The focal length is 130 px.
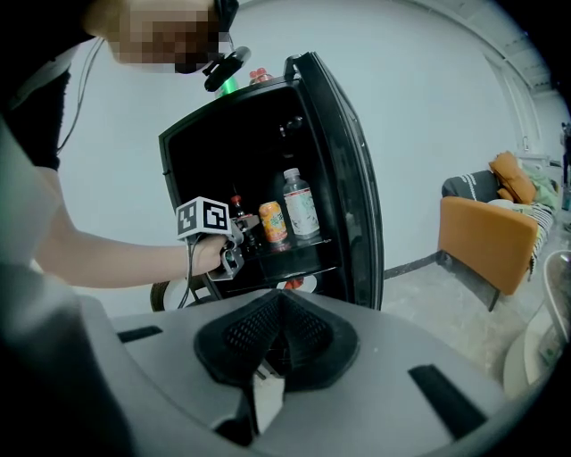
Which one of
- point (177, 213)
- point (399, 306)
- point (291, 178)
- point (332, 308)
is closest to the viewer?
point (332, 308)

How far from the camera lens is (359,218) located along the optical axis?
0.660 feet

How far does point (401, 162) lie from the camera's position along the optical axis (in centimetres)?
60.3

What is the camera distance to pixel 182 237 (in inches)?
7.87

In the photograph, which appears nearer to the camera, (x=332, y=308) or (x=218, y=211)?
(x=332, y=308)

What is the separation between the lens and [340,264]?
28.2 cm

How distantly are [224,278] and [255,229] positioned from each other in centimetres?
16.3

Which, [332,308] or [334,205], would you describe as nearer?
[332,308]

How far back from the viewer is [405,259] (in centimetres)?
74.4

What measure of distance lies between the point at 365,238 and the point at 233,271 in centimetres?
25.7

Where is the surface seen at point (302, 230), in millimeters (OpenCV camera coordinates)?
(47, 13, 335)

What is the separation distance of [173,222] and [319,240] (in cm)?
93.9

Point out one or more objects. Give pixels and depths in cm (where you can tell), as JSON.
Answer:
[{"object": "white plate", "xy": [300, 286], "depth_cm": 45.9}, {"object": "orange armchair", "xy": [483, 232]}, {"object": "bottle", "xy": [238, 219], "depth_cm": 29.8}, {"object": "fridge shelf", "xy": [290, 256]}]

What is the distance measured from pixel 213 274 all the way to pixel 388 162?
0.96 metres

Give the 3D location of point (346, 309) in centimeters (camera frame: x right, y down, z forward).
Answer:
(3.9, 5.3, 7.2)

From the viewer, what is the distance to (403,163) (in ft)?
1.98

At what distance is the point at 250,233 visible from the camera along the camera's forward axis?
0.35m

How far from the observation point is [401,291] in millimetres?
731
